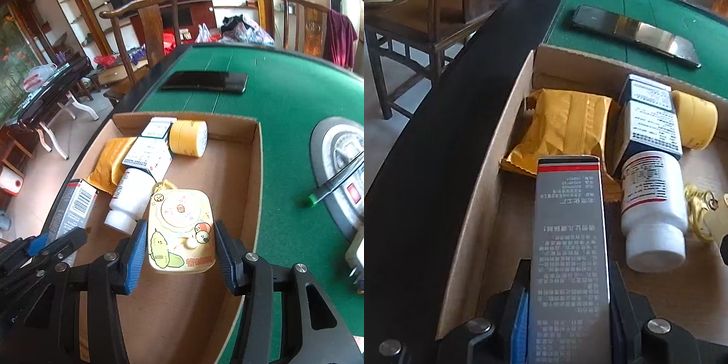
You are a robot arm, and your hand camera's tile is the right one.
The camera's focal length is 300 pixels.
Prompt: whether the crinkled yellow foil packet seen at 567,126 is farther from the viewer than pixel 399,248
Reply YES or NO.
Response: YES

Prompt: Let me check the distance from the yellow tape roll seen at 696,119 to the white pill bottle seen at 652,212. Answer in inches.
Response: 3.7 inches

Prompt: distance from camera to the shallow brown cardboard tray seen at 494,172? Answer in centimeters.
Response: 15.2 centimeters

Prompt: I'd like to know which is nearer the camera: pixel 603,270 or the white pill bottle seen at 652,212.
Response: pixel 603,270

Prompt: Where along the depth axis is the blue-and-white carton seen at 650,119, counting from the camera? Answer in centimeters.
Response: 17.2 centimeters

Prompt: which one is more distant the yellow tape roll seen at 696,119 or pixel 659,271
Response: the yellow tape roll seen at 696,119

